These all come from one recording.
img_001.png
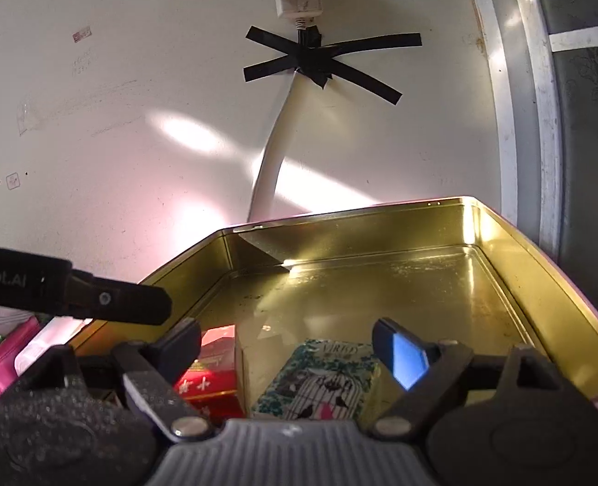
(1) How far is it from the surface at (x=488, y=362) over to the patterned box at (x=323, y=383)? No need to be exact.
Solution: Looks like 12 centimeters.
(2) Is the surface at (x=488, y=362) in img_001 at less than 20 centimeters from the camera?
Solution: Yes
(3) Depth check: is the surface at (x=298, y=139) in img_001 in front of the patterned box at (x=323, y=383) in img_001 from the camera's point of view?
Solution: No
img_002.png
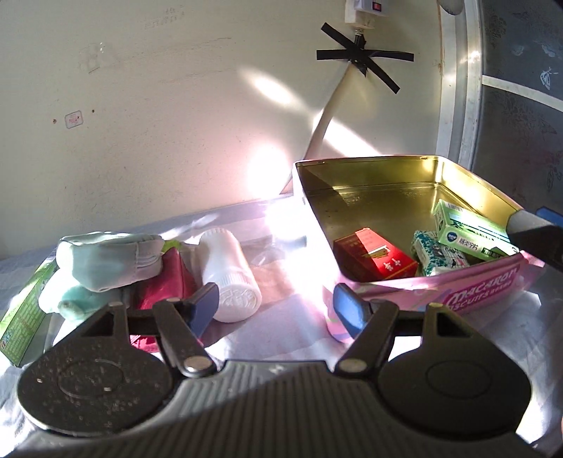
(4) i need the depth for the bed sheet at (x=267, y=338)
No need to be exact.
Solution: It's about 22 centimeters away.
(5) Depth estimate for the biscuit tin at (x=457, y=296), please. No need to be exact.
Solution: The depth is 19 centimeters.
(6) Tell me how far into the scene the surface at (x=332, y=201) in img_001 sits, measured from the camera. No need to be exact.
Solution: 45 centimeters, roughly.
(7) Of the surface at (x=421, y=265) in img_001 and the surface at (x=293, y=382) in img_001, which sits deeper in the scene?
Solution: The surface at (x=421, y=265) in img_001.
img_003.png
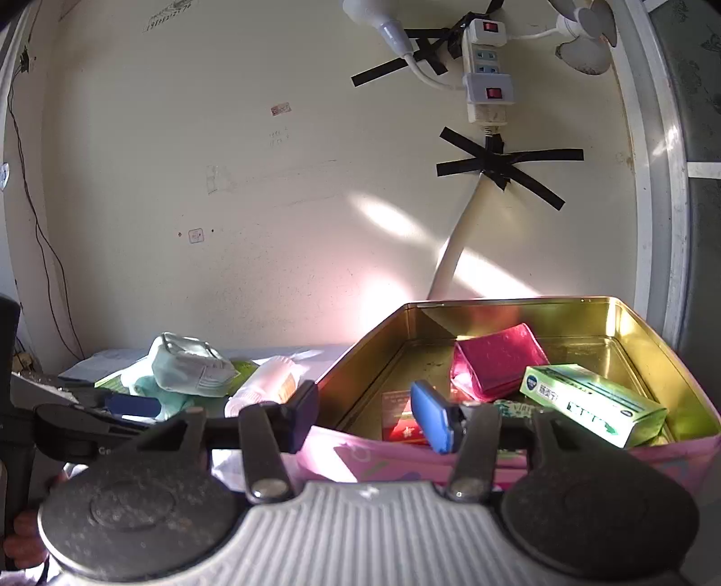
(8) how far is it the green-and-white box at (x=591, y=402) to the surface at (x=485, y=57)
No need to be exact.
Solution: Roughly 44 centimeters in a straight line.
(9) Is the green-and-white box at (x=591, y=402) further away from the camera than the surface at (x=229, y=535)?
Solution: Yes
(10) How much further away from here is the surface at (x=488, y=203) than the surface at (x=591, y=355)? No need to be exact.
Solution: Roughly 9 centimeters.
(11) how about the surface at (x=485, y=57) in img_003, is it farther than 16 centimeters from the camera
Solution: Yes
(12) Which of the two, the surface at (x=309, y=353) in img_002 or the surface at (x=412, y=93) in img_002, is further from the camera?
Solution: Farther: the surface at (x=412, y=93) in img_002
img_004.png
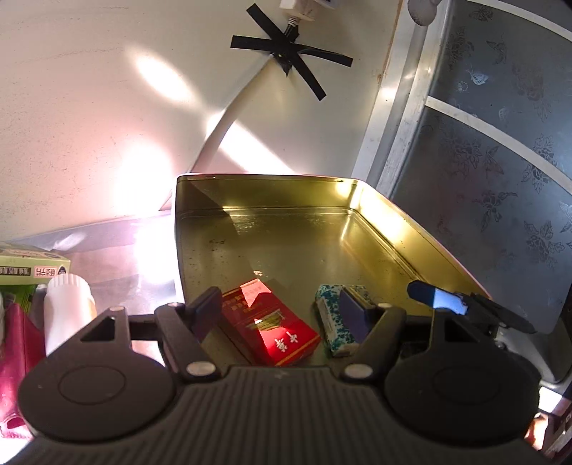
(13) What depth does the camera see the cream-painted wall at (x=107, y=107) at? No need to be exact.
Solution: Estimated at 25 centimeters.
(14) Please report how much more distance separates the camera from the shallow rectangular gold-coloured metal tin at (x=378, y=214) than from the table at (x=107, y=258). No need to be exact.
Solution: 15 centimeters behind.
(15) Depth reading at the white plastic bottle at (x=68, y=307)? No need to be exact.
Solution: It's about 15 centimeters away.
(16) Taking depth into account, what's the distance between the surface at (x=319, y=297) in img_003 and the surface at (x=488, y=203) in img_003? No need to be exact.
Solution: They're about 30 centimeters apart.
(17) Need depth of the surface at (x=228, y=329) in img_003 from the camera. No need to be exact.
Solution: 59 centimeters, roughly.
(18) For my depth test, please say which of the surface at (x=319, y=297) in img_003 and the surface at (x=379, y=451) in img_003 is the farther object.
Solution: That would be the surface at (x=319, y=297) in img_003.
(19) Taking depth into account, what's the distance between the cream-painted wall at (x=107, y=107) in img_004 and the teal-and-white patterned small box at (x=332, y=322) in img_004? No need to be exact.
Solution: Looks like 35 centimeters.
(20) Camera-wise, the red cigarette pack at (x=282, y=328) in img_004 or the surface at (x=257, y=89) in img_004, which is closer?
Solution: It's the red cigarette pack at (x=282, y=328) in img_004.
